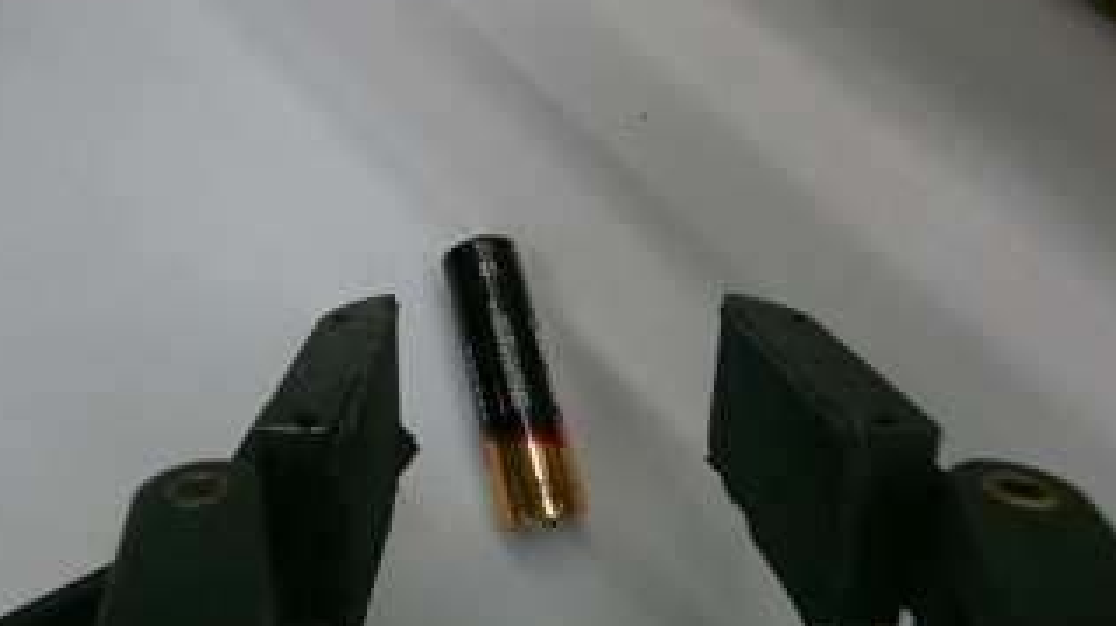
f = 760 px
[request] Could you tell me the width of the battery?
[reply] 13 millimeters
[request] What is the true length of the battery, not its size in pixels?
A) 106 millimeters
B) 49 millimeters
C) 231 millimeters
[reply] B) 49 millimeters
